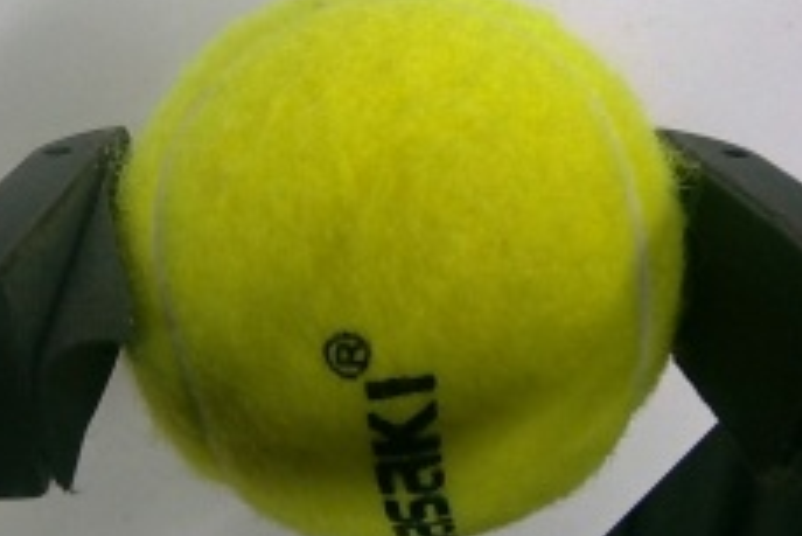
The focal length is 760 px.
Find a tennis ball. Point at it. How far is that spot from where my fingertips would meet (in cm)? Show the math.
Where the fingertips would meet: at (387, 195), depth ~ 10.8 cm
Tennis ball: at (401, 218), depth ~ 6.0 cm
Ahead = object depth - fingertip depth = 6.0 - 10.8 = -4.8 cm
Right of the fingertips ~ -0.1 cm
Down from the fingertips ~ 0.4 cm
Straight-line distance = sqrt(ahead**2 + right**2 + down**2) = sqrt((-4.8)**2 + (-0.1)**2 + 0.4**2) = 4.8 cm
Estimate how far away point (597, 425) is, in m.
0.068
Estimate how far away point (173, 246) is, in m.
0.066
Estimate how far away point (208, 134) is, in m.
0.065
